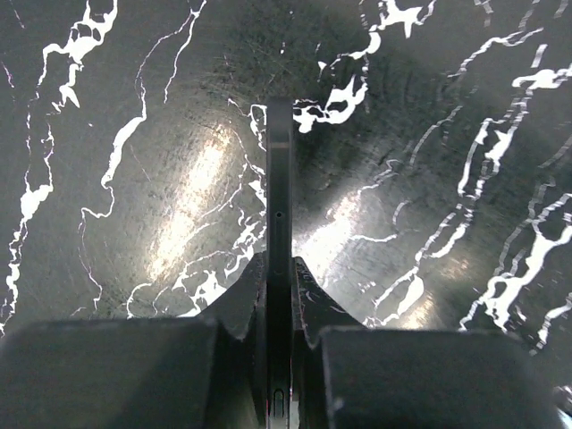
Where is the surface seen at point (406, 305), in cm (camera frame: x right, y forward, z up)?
(7.6, 22.3, -5.6)

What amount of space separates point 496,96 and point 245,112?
137 millimetres

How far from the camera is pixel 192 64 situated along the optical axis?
18.7 cm

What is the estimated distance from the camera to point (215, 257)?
0.218 metres

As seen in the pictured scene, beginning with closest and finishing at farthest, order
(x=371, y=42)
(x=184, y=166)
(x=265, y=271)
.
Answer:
1. (x=265, y=271)
2. (x=371, y=42)
3. (x=184, y=166)

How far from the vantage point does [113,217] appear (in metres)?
0.213

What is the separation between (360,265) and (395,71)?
0.113 m

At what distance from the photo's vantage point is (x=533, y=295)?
21.8 cm

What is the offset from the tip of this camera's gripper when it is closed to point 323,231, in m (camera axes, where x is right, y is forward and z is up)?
(0.023, 0.061, 0.011)

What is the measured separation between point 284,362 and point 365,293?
0.402ft

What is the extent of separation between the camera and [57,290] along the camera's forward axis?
0.229 metres

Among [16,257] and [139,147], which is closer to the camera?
[139,147]

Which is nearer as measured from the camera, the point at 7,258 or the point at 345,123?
the point at 345,123

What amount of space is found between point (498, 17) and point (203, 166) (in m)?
0.175

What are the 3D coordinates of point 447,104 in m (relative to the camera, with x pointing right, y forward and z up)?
(0.087, 0.188, 0.062)

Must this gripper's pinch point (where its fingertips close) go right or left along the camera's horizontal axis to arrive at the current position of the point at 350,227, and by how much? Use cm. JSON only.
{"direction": "right", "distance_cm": 4.0}

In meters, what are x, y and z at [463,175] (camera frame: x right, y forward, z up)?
(0.101, 0.199, 0.024)

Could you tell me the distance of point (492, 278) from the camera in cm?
21.5

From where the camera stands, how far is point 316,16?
179 millimetres

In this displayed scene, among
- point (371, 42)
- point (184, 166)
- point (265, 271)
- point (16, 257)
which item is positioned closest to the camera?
point (265, 271)

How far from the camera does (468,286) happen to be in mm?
218

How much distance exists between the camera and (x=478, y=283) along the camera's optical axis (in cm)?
21.7

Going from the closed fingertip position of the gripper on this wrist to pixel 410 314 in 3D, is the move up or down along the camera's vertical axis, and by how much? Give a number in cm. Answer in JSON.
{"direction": "down", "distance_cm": 4.3}

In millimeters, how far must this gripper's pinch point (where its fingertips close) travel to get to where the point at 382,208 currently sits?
85

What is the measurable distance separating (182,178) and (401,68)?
0.136 meters

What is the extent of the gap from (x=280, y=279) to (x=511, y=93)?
0.167 metres
